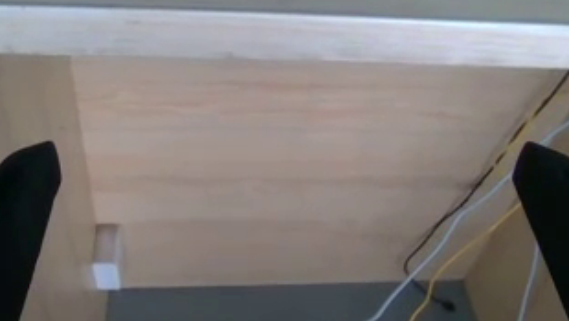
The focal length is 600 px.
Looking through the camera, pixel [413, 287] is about 48 inches away.
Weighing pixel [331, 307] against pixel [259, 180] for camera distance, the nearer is pixel [259, 180].
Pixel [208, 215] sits 40 inches from the camera.
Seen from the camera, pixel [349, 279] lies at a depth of 48 inches.
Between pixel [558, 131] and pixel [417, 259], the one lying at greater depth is pixel [417, 259].
